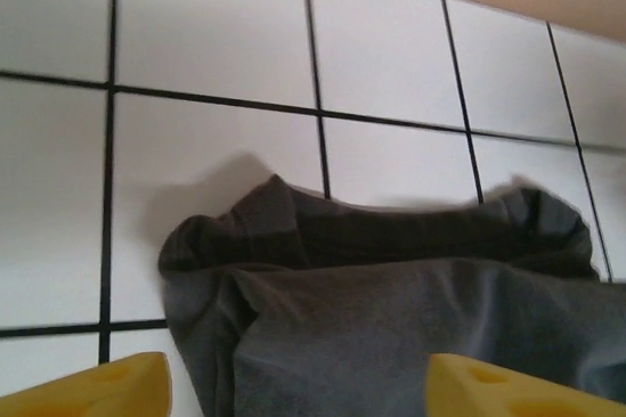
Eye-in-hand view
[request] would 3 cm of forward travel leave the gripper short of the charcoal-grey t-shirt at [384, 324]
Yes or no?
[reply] Yes.
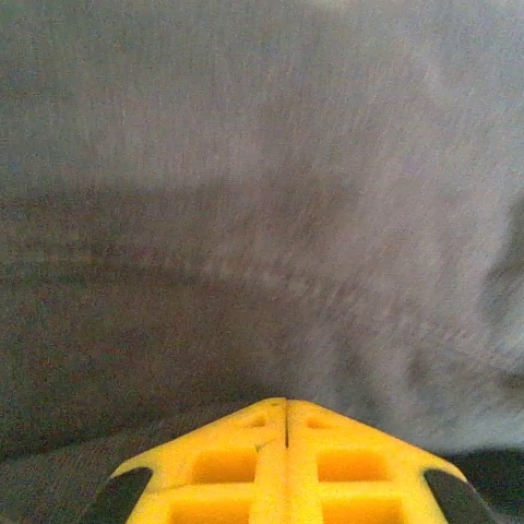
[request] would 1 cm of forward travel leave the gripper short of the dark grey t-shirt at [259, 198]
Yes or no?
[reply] Yes.
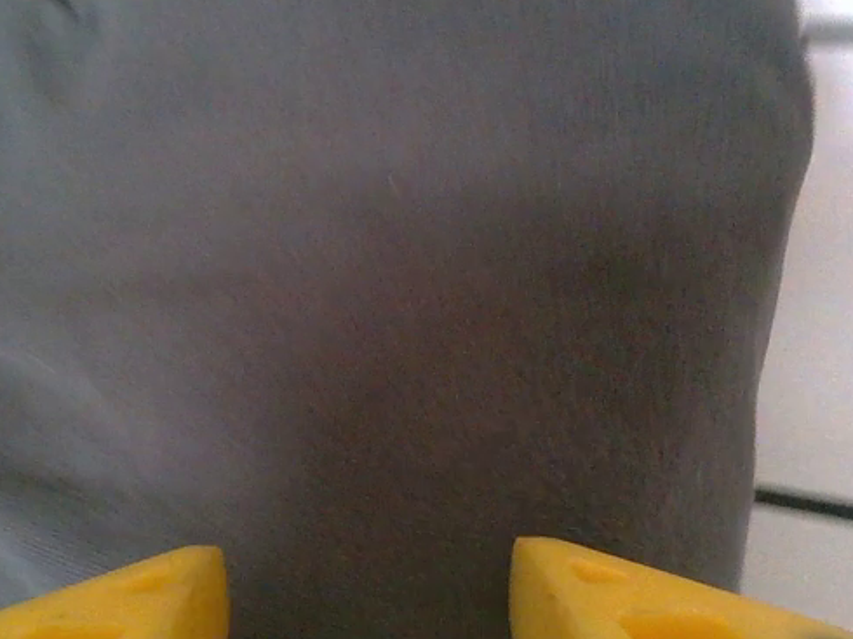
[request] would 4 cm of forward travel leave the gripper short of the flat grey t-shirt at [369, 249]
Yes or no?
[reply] Yes.
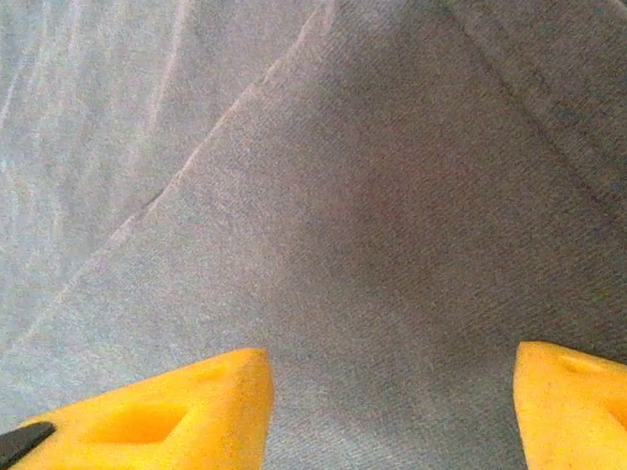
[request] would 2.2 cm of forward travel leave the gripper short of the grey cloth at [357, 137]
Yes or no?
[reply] Yes.
